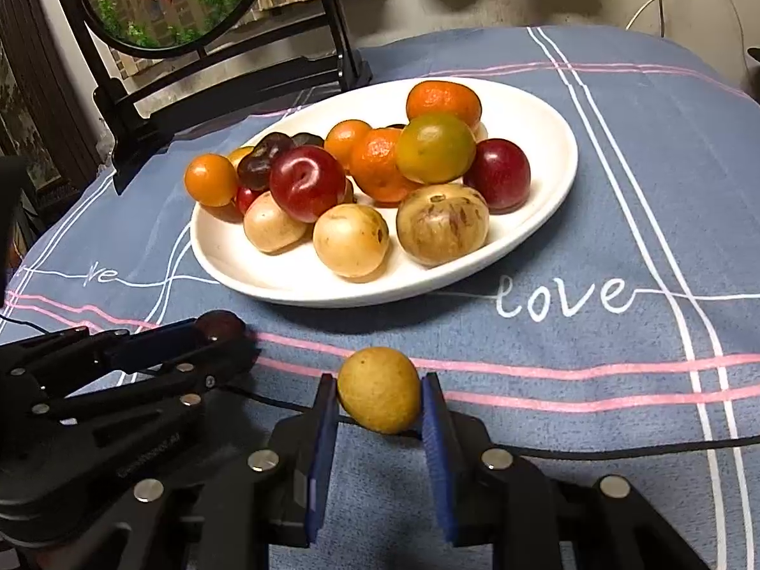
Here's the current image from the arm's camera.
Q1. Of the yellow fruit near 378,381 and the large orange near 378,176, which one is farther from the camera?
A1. large orange

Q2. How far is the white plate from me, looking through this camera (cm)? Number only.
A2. 22

